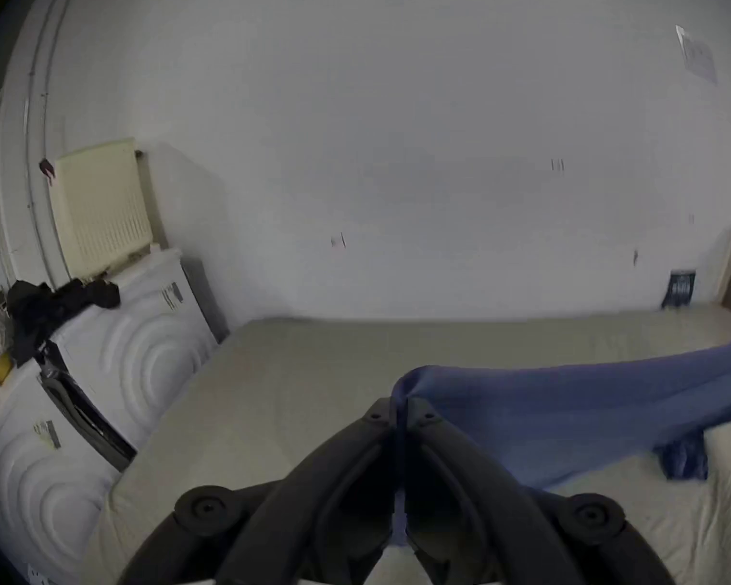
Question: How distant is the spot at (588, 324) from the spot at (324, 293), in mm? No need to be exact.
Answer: About 850 millimetres.

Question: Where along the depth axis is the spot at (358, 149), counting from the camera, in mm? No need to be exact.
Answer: About 670 millimetres.

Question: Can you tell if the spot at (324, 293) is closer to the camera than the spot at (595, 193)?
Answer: No.

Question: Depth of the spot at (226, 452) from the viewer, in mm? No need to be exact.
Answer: About 487 millimetres.

